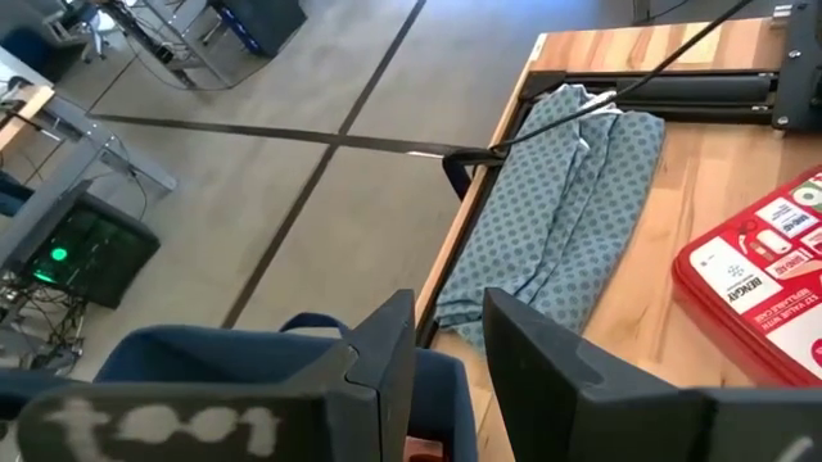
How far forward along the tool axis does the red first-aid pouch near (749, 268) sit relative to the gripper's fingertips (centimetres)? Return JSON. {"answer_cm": 22.8}
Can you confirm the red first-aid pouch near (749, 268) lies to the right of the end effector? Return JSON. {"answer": true}
